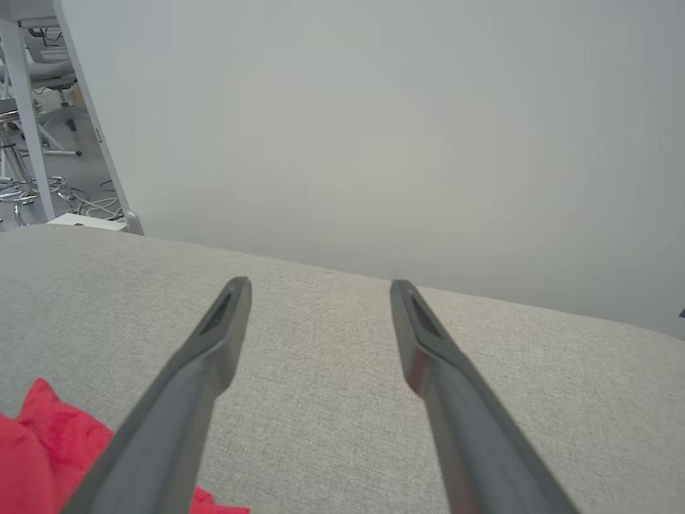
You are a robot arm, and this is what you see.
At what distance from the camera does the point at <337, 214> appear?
26.1 inches.

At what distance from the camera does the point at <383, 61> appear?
19.8 inches.

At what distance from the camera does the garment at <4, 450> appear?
8.0 inches.

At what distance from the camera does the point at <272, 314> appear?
15.5 inches.

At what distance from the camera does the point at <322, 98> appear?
21.9 inches.

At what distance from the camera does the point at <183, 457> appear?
2.4 inches.

